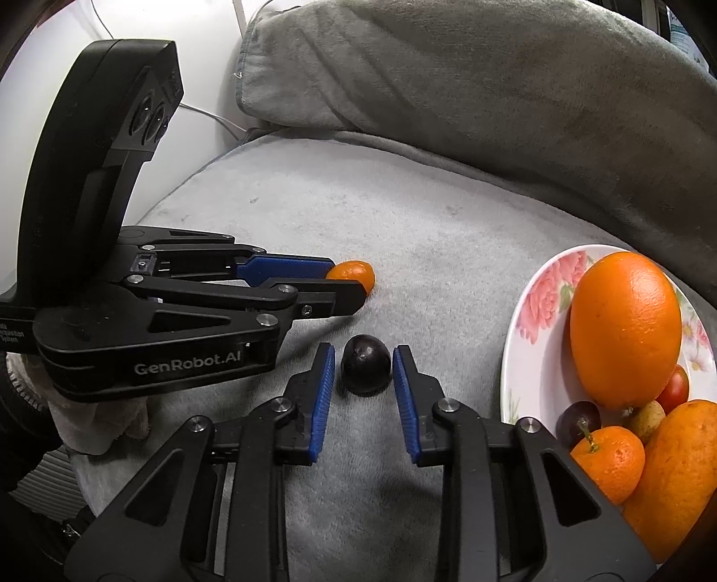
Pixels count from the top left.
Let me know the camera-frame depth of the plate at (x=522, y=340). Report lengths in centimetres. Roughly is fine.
10
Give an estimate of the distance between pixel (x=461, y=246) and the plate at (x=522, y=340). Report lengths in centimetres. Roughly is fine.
9
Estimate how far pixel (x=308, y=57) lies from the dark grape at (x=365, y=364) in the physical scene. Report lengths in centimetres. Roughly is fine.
34
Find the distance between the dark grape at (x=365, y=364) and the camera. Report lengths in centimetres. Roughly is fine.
12
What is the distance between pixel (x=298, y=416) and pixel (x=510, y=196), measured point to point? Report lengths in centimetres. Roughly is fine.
23
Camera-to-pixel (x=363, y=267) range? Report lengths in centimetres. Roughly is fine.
15
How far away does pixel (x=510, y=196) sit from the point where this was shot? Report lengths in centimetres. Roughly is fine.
21
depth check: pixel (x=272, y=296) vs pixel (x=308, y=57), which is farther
pixel (x=308, y=57)
